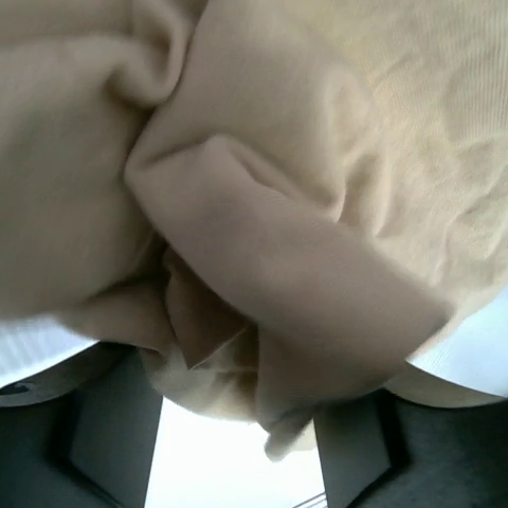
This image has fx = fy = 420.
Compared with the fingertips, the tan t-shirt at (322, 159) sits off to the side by 2.1 cm to the right.
